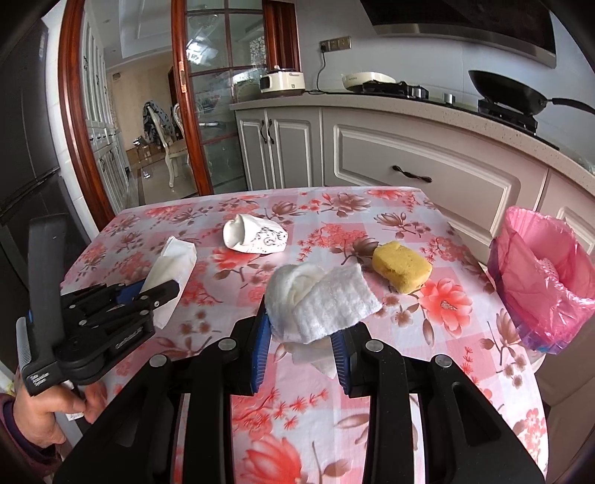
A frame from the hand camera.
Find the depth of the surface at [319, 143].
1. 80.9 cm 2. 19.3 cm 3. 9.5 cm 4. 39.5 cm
1
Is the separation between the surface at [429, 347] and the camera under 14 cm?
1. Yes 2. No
2
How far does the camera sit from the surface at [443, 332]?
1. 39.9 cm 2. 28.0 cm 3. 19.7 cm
3
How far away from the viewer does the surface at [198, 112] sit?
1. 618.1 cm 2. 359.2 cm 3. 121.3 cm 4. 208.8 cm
3
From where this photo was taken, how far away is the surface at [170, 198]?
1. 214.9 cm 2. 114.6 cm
1
